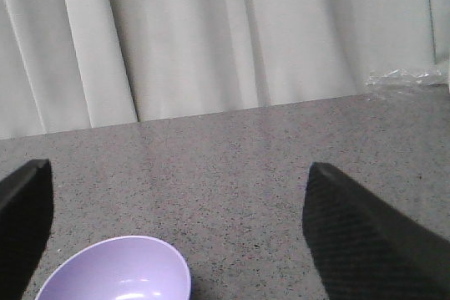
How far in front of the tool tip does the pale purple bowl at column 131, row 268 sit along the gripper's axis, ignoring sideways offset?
roughly 8.4 in
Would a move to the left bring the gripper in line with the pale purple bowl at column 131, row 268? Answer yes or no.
yes
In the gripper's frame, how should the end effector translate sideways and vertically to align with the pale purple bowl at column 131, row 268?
left by 1.8 in, down by 9.2 in
